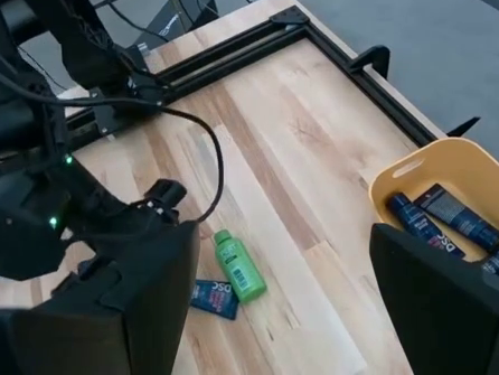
After spinning the image half a turn, is the dark navy tube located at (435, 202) on the left-hand side?
Yes

If the camera image is displayed rotated a half-turn, which side, left or right, would the dark navy tube be on relative to the small green bottle located at (232, 253)?
Left

